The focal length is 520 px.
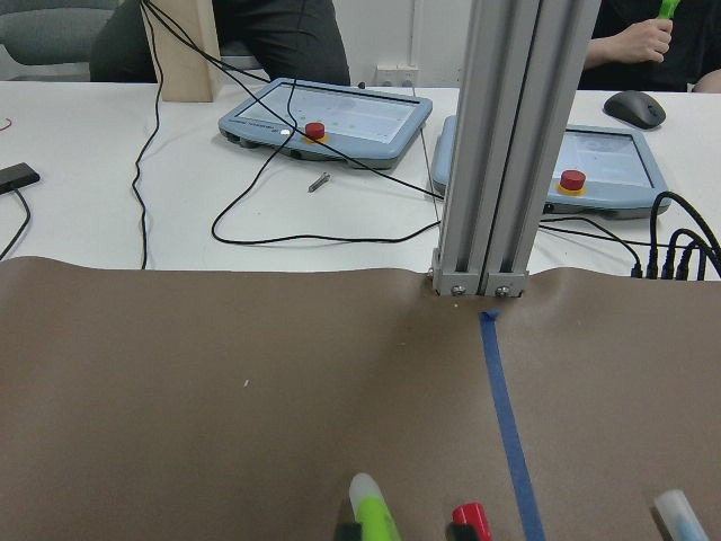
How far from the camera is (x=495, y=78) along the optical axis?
0.292 meters

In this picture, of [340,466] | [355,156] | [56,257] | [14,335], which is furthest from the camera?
[355,156]

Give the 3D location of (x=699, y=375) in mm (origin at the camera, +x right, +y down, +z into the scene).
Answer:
(222, 70, 340)

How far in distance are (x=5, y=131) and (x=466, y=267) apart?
2.753ft

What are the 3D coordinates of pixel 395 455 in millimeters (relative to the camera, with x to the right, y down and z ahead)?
(20, 106, 293)

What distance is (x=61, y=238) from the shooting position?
0.625 m

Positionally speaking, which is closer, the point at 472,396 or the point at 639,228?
the point at 472,396

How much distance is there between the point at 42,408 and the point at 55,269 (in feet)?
0.439

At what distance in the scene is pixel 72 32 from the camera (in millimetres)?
1906

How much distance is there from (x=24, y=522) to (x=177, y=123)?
0.732m

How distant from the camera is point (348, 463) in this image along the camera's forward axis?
28.9 cm

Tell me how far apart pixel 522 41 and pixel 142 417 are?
0.304 metres

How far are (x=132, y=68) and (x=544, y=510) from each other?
1101 mm

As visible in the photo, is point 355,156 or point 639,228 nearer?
point 639,228

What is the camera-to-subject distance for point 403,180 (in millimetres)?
738

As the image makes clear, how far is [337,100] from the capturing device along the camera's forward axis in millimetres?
879

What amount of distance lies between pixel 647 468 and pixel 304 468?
0.191 metres

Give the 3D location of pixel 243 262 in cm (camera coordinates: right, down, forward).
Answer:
(-13.4, -0.8, 59.6)

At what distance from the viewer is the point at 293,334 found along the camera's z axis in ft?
1.198

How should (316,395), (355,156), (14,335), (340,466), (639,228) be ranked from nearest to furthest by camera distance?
(340,466) < (316,395) < (14,335) < (639,228) < (355,156)

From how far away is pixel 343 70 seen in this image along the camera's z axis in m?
1.160

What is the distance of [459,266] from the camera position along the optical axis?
1.230ft

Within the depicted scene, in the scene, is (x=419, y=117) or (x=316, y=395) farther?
(x=419, y=117)
